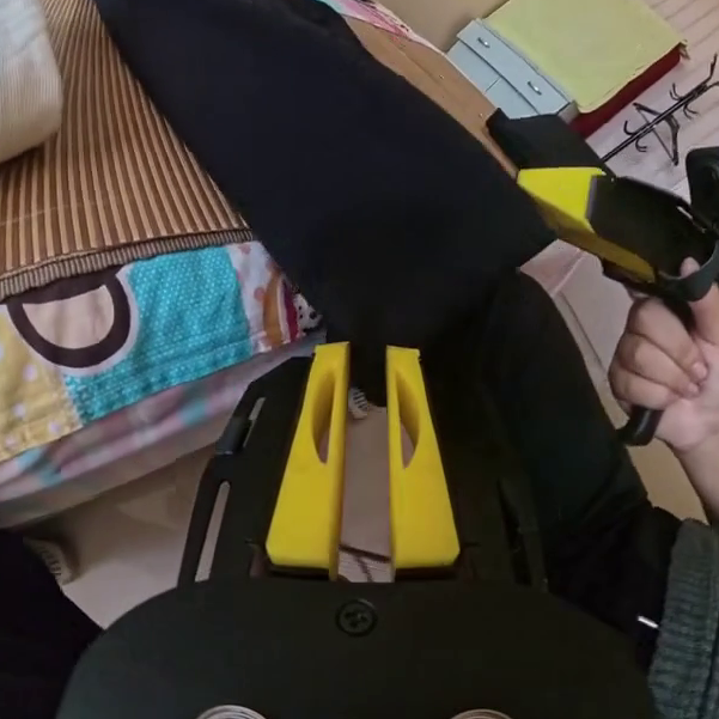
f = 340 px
| the spot at [126, 507] depth from viewpoint | 24.8 inches |
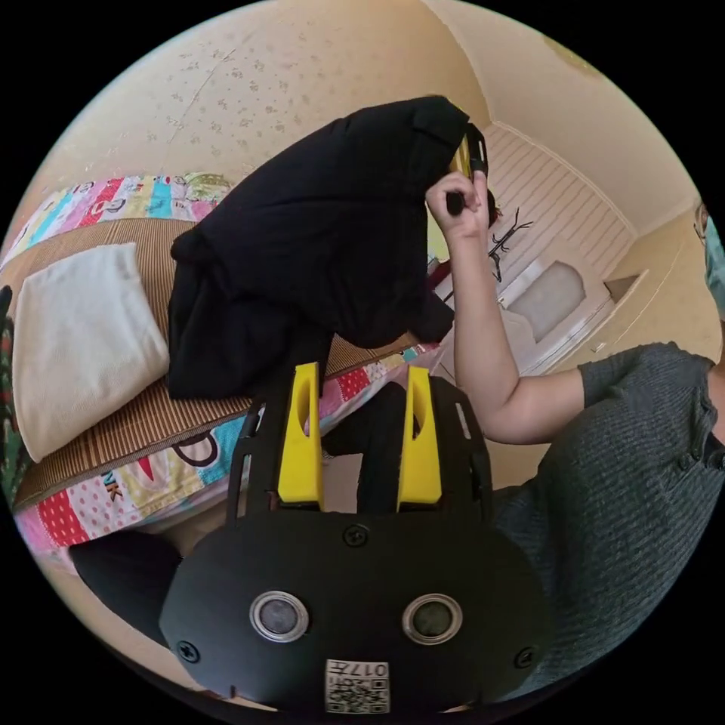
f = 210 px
| the spot at [277, 552] depth from viewpoint | 1.6 inches |
